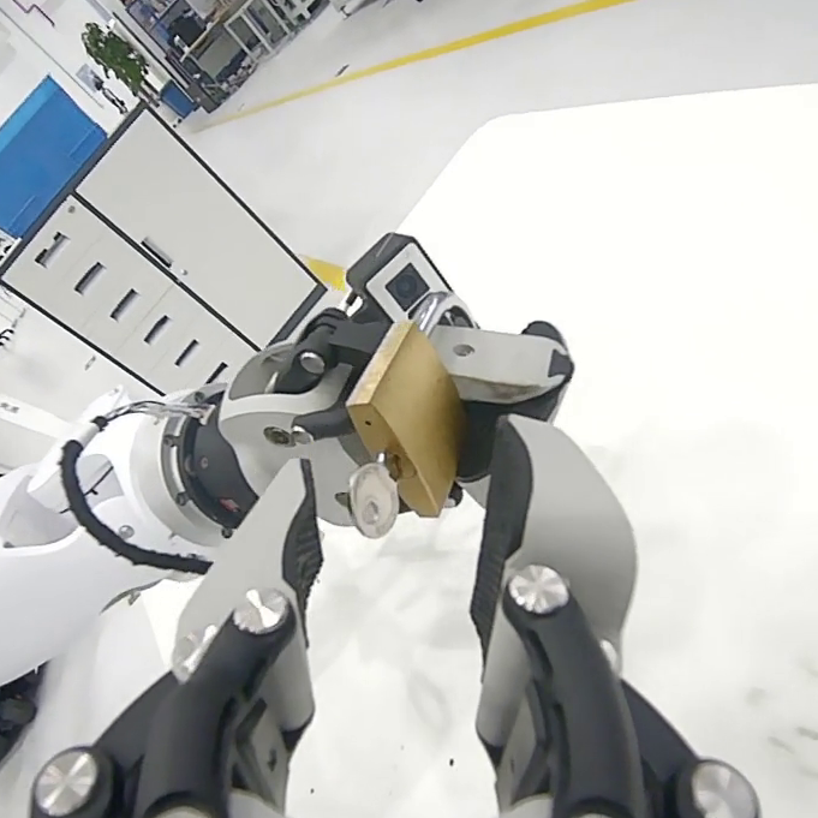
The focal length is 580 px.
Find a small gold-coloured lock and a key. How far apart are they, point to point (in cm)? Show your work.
Small gold-coloured lock: at (409, 416), depth ≈ 15.3 cm
Key: at (372, 496), depth ≈ 14.7 cm
Gap in the image plane ≈ 2.3 cm
Depth gap = 15.3 - 14.7 = 0.6 cm
Distance = sqrt(gap in the image plane^2 + depth gap^2) = sqrt(2.3^2 + 0.6^2) = 2.4 cm
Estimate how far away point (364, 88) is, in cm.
370.3
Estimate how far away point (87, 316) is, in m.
2.075
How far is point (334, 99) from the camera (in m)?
4.030
